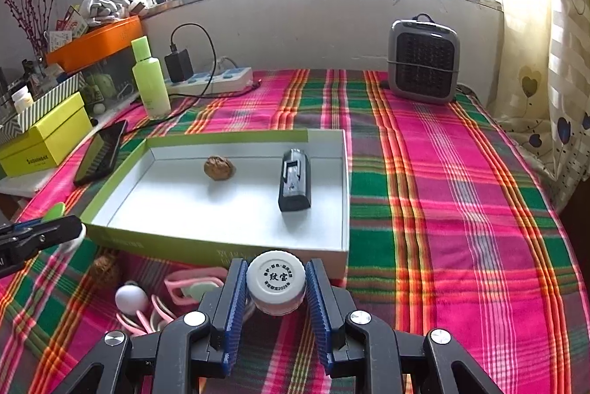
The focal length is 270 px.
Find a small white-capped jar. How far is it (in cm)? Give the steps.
Position in the image: (276, 282)
Edges: (276, 250), (276, 316)
Apparent size = 316 - 250 = 66 px
Physical size: about 3.0 cm
Depth = focal length * physical size / apparent size = 270 * 3.0 / 66 = 12.3 cm
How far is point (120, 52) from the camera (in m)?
0.530
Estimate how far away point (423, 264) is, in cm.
17.6
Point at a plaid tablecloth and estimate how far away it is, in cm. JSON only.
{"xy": [450, 212], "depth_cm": 20.1}
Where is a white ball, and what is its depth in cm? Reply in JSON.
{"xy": [132, 298], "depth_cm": 16.5}
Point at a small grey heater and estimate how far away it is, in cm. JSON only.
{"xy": [422, 62], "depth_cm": 32.2}
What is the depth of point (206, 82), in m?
0.473
